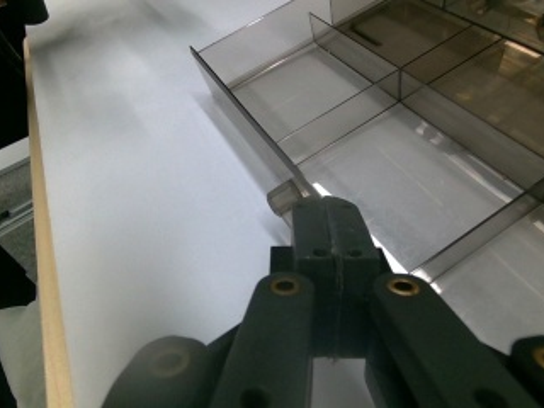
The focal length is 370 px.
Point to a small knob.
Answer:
(284, 199)

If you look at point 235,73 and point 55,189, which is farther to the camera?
point 235,73

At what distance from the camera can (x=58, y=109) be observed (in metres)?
0.24

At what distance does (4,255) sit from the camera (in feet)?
1.32

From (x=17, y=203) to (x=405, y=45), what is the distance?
1486 mm

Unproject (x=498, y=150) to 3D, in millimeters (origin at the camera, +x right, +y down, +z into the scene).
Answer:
(88, -21, 139)

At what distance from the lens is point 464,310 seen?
0.362ft

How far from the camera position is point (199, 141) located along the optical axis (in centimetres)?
18.8

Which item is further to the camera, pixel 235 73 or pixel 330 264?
pixel 235 73

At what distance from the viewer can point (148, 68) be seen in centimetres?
24.5

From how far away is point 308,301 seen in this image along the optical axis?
64mm

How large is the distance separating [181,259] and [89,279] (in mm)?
40

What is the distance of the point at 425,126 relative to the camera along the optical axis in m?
0.16

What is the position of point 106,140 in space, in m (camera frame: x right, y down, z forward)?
(-0.092, -0.036, 0.210)

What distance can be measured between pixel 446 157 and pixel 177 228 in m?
0.11

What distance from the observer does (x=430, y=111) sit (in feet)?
0.53

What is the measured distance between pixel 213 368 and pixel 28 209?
142.7 cm

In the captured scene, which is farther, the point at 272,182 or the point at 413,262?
the point at 272,182
